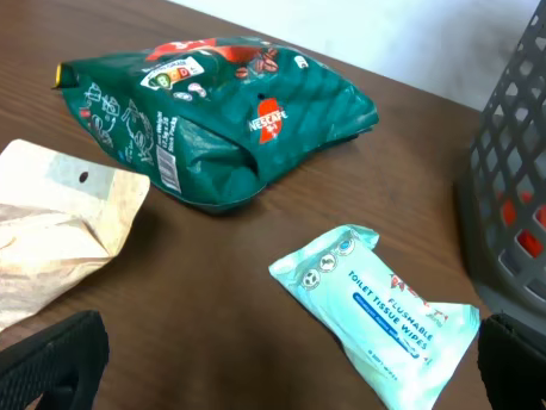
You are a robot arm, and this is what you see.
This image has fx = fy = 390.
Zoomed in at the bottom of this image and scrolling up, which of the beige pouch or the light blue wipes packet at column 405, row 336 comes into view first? The light blue wipes packet.
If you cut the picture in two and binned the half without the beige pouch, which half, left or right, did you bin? Right.
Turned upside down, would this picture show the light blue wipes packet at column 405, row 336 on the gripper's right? No.
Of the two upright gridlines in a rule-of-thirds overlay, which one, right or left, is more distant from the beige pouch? Right.
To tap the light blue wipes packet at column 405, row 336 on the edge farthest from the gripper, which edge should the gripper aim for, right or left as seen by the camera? Right.
